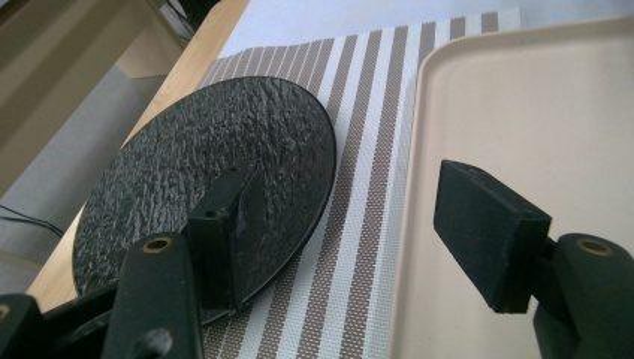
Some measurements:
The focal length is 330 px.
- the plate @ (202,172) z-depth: 26 centimeters.
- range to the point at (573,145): 18 centimeters.
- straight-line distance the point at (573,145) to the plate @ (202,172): 24 centimeters.
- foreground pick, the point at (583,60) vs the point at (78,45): The point at (583,60).
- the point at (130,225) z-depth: 24 centimeters.
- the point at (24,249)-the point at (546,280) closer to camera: The point at (546,280).
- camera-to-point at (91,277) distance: 22 centimeters.
